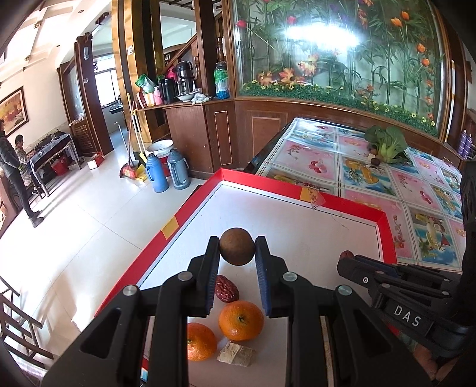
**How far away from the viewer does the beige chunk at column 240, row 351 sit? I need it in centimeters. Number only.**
9.3

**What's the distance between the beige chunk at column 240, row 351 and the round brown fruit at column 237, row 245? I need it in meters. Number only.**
0.080

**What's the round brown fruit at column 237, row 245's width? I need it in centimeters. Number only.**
2.1

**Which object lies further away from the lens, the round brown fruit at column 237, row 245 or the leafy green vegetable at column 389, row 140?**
leafy green vegetable

